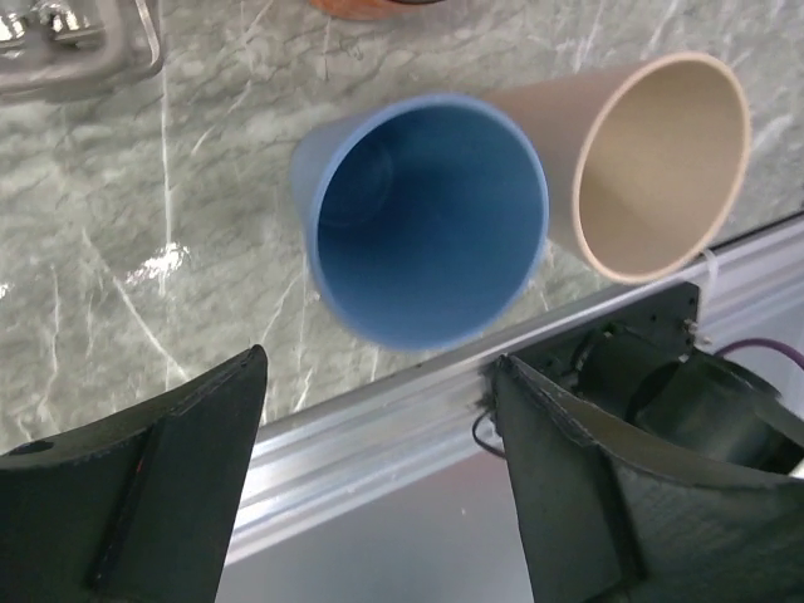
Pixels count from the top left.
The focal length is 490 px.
left/right distance from the fingertips to the blue cup seen at (x=429, y=238)
Measure in millimetres.
Answer:
right by 18 millimetres
Check whether the beige cup seen at (x=661, y=162) lies right of the TCP. Yes or no?
Answer:
yes
How far forward along the approach axis does the beige cup seen at (x=661, y=162) sit relative to the gripper's fingertips? Measure in millimetres.
Answer:
approx. 119 millimetres
How far away along the pointing direction is the blue cup seen at (x=429, y=238) from the gripper fingertips? Measure in millimetres.
Answer:
approx. 90 millimetres
